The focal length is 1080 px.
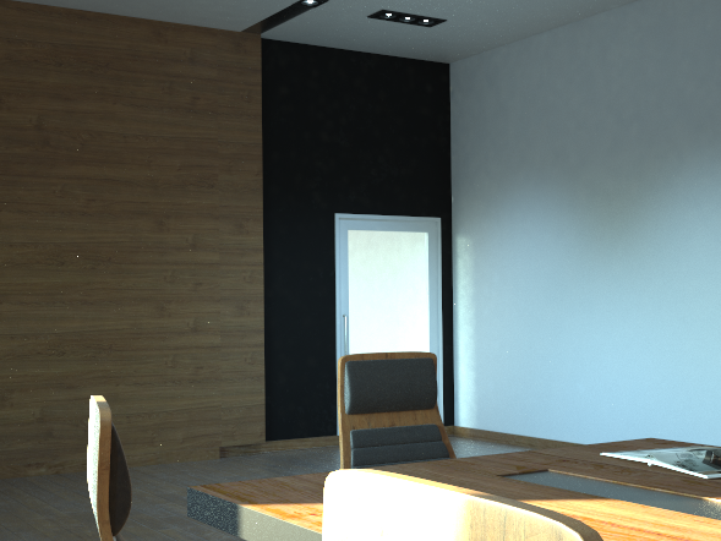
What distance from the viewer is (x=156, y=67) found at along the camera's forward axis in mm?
9166

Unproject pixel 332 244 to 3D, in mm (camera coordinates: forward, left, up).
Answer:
(10096, 260, 244)

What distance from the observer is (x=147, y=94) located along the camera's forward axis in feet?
29.9

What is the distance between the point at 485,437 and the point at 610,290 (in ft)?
7.08

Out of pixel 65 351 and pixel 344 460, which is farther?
pixel 65 351

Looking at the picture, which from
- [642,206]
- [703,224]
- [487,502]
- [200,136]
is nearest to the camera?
[487,502]

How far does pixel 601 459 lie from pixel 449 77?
26.0 feet

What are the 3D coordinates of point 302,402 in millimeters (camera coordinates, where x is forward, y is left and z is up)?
(9875, 523, -1200)

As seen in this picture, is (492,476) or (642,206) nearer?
(492,476)

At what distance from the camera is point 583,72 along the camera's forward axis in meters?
9.21

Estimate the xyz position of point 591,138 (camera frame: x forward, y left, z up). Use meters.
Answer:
(9.11, -1.95, 1.11)

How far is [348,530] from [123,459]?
79 centimetres

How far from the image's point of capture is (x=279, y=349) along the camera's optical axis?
9.78 m

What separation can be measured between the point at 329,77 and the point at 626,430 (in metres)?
4.19

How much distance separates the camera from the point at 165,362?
29.9ft

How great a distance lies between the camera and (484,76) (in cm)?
1039

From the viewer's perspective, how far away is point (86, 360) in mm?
8769

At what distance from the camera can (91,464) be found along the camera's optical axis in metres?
1.94

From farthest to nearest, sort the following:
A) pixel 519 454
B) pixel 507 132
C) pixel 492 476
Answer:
pixel 507 132, pixel 519 454, pixel 492 476

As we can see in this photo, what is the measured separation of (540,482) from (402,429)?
91 centimetres

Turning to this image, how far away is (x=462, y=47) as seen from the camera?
10.2 m

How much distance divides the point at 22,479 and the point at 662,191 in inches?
214
